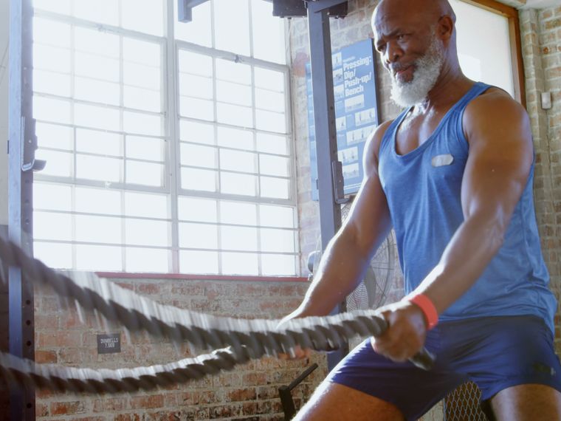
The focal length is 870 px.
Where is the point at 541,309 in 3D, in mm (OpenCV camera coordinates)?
(549, 209, 1822)

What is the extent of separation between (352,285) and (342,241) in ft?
0.37

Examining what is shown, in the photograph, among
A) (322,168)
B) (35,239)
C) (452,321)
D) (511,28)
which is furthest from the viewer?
(511,28)

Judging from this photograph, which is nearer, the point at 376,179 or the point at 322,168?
the point at 376,179

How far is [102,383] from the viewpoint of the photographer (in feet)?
3.50

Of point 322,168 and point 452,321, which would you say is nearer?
point 452,321

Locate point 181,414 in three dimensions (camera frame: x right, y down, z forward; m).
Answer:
(-0.64, 1.31, 5.62)

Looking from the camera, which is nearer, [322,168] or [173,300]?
[322,168]

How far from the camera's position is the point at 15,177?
332cm

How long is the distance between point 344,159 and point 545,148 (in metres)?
1.53

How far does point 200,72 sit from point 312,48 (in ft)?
9.56

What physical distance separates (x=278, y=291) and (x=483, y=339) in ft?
14.9

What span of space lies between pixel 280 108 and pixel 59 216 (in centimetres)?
227

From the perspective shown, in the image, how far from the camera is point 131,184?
6.33 m

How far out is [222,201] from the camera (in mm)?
6875

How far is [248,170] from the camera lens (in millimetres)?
7109

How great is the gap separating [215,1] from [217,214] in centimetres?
179

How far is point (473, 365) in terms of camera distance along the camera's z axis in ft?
6.02

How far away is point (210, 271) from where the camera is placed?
668 cm

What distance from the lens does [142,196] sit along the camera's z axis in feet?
21.0

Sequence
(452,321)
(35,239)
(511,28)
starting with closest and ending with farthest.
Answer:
(452,321) → (35,239) → (511,28)

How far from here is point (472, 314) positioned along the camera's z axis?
184cm

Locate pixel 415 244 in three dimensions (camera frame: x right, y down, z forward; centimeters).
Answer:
(31, 8, 197)
